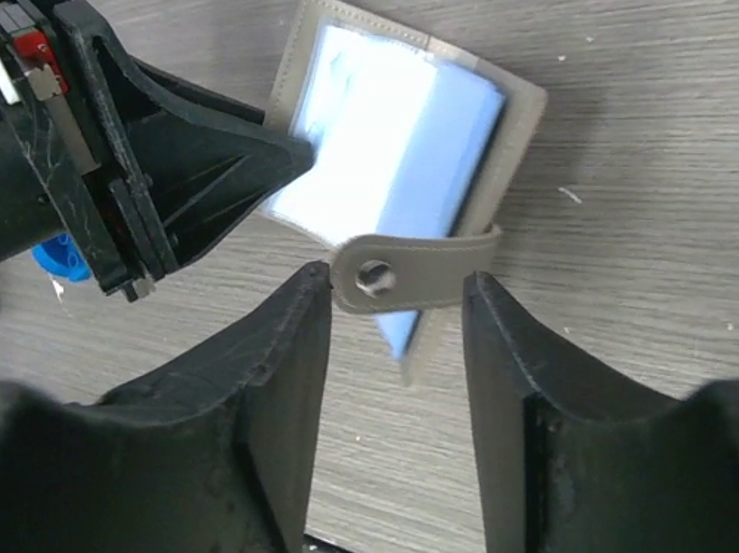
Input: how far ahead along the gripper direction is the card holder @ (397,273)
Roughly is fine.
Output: ~0.03 metres
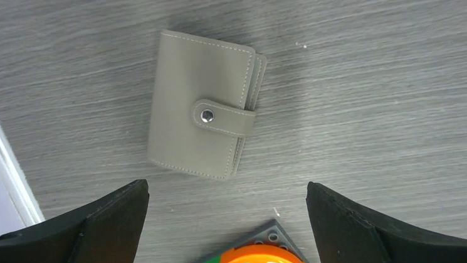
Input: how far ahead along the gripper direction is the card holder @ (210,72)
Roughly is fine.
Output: ~0.08 metres
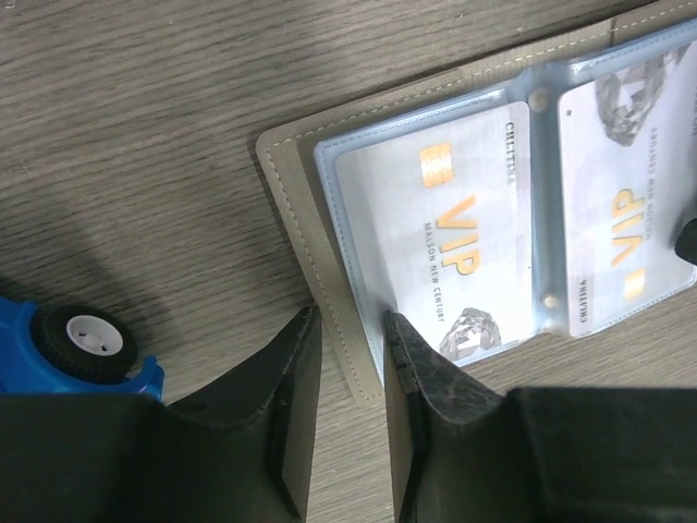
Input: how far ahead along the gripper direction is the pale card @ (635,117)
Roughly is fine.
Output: ~0.04 metres
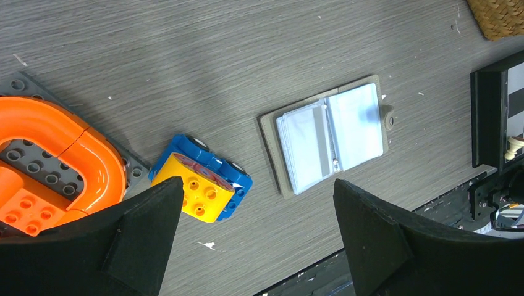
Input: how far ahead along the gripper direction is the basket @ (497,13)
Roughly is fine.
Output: ~0.25 metres
